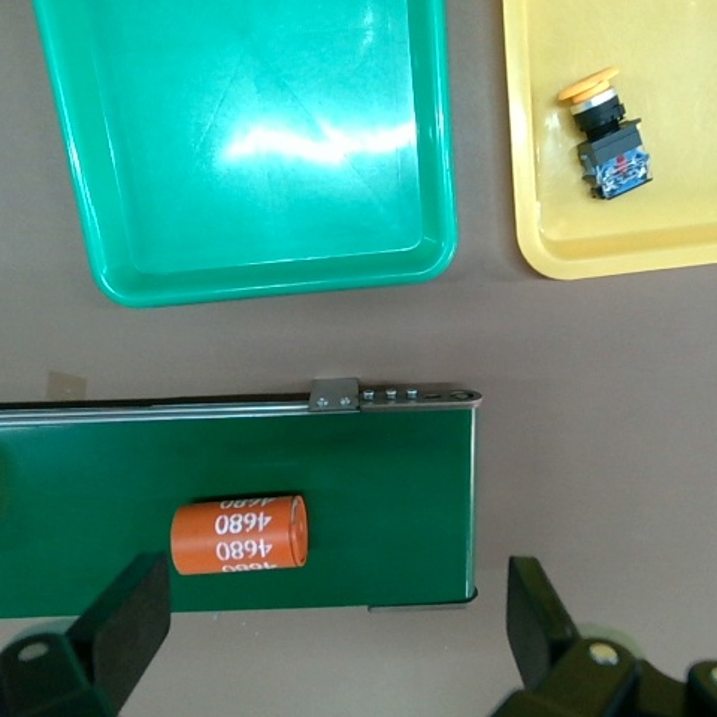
Not the length, the width: how wide is the orange cylinder near (236, 534)? No need to be exact.
5 centimeters.
